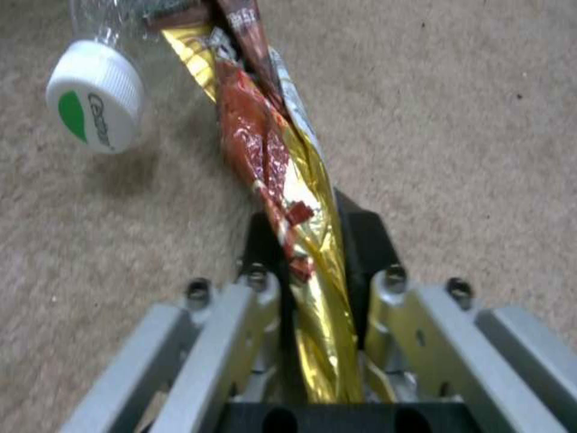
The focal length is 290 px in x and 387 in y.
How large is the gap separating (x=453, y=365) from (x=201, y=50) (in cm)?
12.3

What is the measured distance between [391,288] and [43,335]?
0.434 ft

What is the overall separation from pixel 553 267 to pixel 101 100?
0.209 m

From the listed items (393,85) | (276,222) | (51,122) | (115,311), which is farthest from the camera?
(393,85)

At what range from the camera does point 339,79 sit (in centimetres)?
18.8

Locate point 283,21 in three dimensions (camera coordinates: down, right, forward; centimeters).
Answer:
(-10.5, -0.5, 20.9)

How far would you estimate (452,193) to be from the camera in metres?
0.156

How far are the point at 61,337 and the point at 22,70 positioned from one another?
134 millimetres

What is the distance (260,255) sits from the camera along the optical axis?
9.6 cm

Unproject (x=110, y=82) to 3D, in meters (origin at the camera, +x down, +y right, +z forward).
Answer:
(-0.038, -0.067, 0.108)

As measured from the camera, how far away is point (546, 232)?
15.0 cm

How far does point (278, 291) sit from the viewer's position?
88mm

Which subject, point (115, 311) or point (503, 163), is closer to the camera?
point (115, 311)

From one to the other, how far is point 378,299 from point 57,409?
11.8 centimetres

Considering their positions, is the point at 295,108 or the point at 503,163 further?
the point at 503,163

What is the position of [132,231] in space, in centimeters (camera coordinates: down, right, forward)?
(0.5, -7.3, 13.5)

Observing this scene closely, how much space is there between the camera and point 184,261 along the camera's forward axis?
0.131 metres

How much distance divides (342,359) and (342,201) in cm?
4.7

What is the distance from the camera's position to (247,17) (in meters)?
0.124

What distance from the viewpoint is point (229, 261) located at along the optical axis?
133mm

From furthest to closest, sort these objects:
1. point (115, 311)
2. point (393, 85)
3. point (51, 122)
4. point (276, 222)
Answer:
1. point (393, 85)
2. point (51, 122)
3. point (115, 311)
4. point (276, 222)

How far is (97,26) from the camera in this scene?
0.377ft

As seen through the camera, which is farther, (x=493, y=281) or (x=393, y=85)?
(x=393, y=85)
